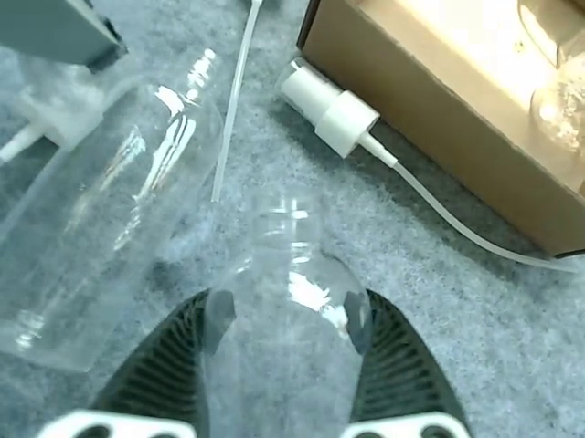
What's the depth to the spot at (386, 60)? 6.2 inches.
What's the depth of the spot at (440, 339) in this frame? 6.5 inches.
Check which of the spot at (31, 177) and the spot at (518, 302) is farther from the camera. The spot at (518, 302).
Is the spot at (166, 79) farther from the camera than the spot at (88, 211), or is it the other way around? The spot at (166, 79).
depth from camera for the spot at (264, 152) 6.7 inches.
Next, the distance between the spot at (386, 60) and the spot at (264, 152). 2.3 inches.
